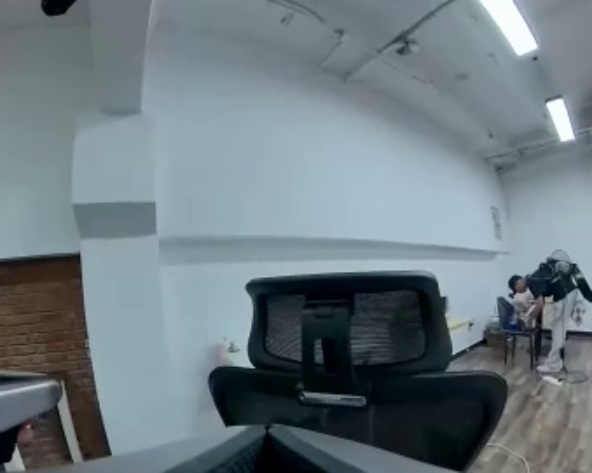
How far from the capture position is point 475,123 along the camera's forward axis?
3265 mm

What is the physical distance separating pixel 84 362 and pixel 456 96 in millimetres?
4264

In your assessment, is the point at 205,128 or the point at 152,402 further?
the point at 205,128

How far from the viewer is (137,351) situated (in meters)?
1.17

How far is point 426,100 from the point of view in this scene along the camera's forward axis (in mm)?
2909

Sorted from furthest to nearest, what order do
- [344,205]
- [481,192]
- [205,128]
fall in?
[481,192], [344,205], [205,128]

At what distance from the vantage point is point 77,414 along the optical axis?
3.384ft

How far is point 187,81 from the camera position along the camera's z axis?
172.0 cm

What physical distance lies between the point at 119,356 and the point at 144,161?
1.05 meters

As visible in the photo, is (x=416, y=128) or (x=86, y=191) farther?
(x=416, y=128)

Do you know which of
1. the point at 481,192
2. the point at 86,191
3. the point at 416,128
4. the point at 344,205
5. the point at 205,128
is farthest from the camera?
the point at 481,192

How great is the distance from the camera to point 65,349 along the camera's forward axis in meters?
1.11

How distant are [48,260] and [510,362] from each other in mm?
4762

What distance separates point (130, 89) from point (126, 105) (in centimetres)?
12.4

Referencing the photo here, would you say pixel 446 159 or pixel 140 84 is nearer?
pixel 140 84

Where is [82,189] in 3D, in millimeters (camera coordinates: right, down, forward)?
(-1026, -285, 1092)

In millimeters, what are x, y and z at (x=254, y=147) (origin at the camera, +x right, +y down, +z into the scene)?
(-284, -632, 1867)

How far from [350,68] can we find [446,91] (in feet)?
3.92

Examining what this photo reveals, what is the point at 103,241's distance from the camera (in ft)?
3.98

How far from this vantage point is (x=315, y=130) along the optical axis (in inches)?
86.62

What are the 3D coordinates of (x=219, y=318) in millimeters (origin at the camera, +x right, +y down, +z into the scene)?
(-495, 517, 1588)

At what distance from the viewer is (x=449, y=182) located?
3263 millimetres

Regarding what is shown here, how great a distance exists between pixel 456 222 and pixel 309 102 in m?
2.32
